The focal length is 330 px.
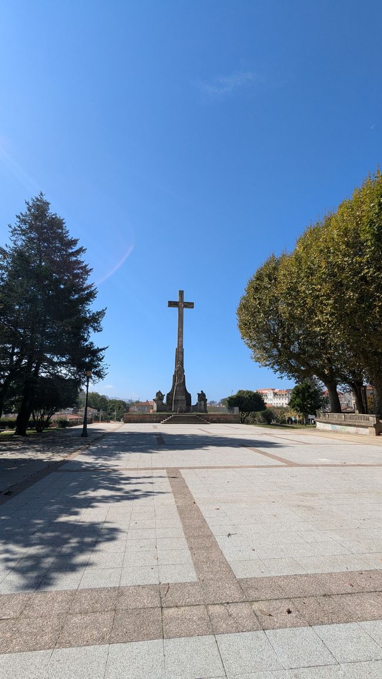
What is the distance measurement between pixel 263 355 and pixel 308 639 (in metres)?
28.9

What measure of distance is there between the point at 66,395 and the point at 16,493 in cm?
1326

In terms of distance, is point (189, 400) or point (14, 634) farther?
point (189, 400)

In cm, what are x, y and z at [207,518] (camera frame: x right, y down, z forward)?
(26, 277, 515)

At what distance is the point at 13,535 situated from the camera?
4.47m

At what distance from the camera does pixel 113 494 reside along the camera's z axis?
643cm

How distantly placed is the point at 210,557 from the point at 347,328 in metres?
17.8

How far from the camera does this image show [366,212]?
1730cm

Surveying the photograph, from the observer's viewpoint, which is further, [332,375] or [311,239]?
[332,375]

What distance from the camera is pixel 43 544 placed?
4.21 meters

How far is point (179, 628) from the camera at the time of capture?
2.65 meters

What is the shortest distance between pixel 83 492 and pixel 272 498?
3.67 meters

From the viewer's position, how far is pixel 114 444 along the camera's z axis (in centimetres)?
1489

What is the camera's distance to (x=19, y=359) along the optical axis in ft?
53.5

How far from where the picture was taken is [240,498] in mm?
6191

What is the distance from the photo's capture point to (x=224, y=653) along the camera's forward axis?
7.77 ft

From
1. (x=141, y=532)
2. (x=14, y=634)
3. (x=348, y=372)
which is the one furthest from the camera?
(x=348, y=372)

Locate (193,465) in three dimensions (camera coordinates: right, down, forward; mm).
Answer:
(76, 3605, 9555)

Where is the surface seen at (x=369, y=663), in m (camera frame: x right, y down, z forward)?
(1.22, 2.21, 2.28)

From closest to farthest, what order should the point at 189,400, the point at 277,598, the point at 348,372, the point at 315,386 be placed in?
the point at 277,598
the point at 348,372
the point at 189,400
the point at 315,386

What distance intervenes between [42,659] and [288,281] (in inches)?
974

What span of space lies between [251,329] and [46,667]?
95.8 feet

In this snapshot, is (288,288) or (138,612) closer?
(138,612)
